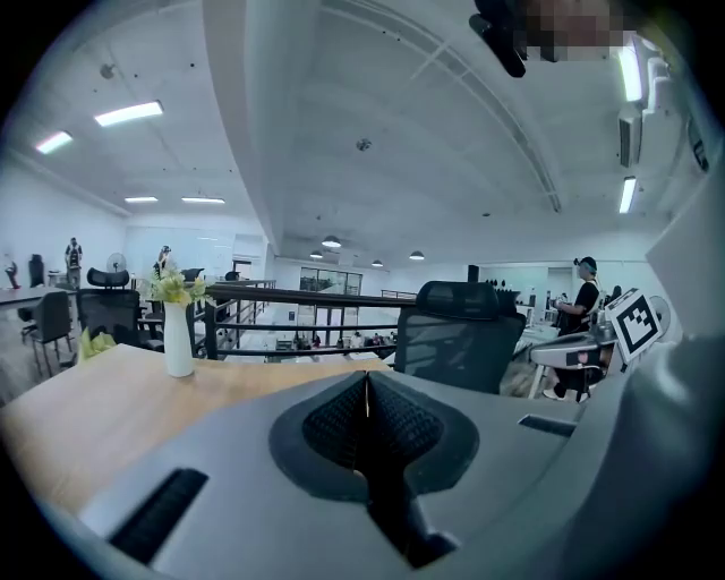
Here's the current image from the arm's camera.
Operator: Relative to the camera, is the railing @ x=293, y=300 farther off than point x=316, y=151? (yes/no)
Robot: no
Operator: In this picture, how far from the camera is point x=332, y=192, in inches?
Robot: 145.0 inches
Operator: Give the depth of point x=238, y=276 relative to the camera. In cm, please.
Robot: 225.1 centimetres
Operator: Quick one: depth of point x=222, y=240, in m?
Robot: 3.700 metres
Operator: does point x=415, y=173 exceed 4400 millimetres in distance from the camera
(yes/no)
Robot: no
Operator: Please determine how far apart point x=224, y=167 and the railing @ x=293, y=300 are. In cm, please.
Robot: 376.3 centimetres
